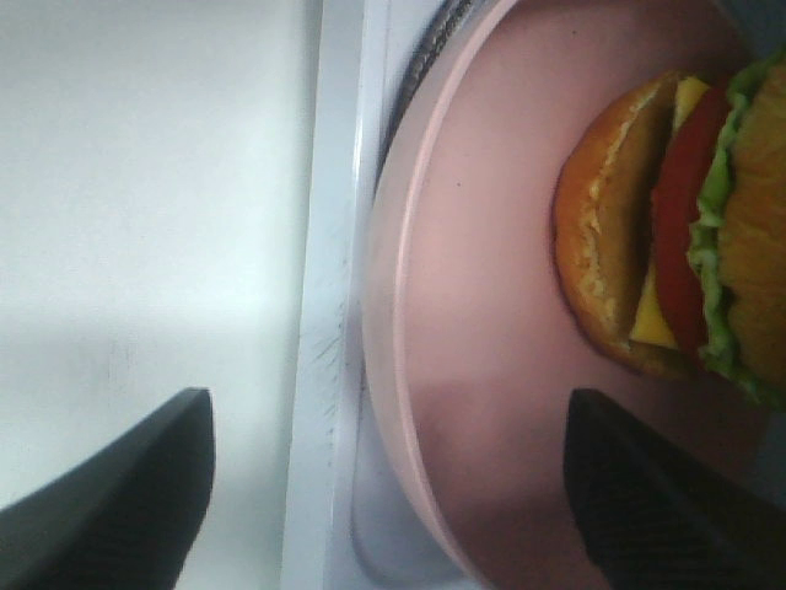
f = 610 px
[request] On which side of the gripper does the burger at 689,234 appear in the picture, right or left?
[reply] right
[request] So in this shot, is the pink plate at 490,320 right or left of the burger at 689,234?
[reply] left
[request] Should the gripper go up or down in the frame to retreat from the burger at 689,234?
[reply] down
